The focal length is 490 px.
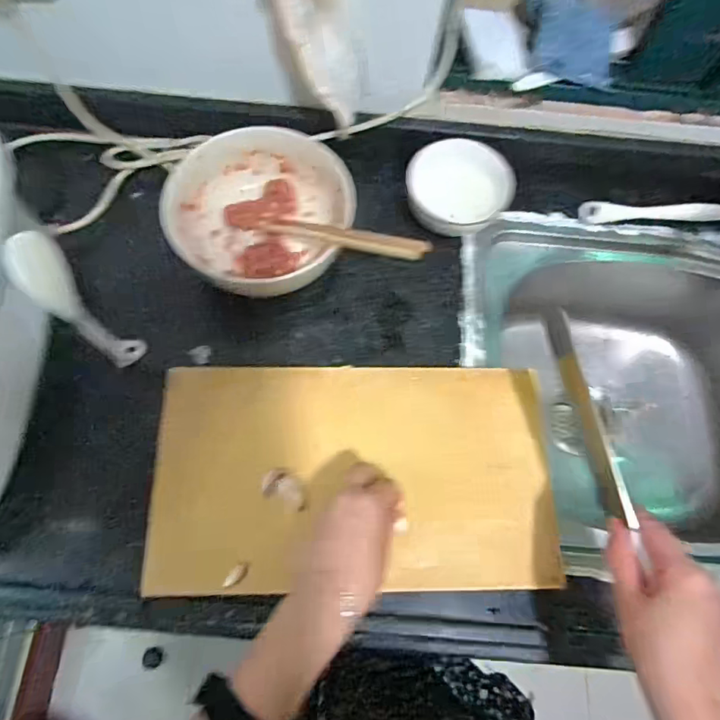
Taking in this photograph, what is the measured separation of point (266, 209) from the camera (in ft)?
1.811

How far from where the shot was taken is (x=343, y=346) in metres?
0.533

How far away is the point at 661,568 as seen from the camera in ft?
1.137

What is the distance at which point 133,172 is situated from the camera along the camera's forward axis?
0.570 metres

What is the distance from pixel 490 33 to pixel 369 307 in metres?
0.327

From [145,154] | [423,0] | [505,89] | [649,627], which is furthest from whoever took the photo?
[145,154]

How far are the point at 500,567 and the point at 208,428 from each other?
0.997 ft

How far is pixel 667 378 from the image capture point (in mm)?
686

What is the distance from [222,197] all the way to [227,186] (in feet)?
0.045

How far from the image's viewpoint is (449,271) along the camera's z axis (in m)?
0.556

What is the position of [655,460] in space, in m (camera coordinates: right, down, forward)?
(0.401, 0.137, 0.678)

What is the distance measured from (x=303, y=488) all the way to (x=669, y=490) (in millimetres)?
504

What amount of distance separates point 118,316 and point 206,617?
0.304 meters

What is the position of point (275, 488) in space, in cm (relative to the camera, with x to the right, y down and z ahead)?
(-8.0, 12.2, 46.7)

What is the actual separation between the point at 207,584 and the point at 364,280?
0.342 metres

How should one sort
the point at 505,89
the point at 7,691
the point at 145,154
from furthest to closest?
the point at 7,691 → the point at 145,154 → the point at 505,89

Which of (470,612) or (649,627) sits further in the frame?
(470,612)

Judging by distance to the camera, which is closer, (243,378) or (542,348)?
(243,378)

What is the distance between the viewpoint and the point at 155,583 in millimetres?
428

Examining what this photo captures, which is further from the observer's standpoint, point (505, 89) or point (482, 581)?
point (505, 89)

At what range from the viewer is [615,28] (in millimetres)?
541

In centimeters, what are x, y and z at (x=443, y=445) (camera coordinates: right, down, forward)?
(8.4, 8.7, 50.5)

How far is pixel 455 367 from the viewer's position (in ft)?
1.723
